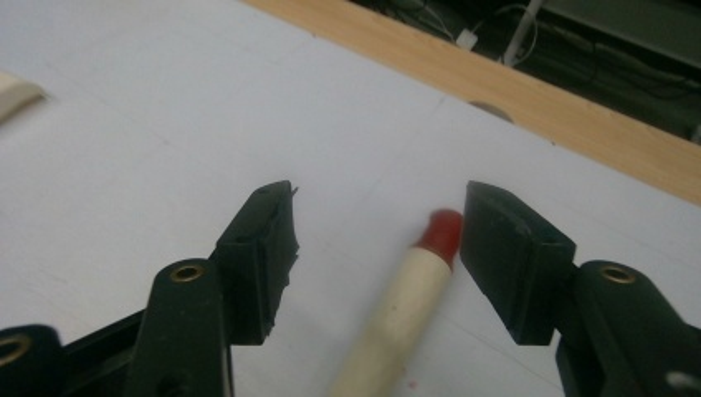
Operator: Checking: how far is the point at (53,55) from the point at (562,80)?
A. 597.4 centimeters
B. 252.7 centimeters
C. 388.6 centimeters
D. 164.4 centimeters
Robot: D
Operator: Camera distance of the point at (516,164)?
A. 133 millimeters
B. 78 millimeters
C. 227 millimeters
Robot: C
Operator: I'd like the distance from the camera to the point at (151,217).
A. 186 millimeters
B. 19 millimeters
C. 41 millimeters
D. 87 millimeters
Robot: A
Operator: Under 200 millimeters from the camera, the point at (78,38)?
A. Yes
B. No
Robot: B
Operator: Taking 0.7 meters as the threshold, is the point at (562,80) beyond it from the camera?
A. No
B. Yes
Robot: B
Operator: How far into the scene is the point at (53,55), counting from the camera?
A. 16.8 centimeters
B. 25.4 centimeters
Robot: B
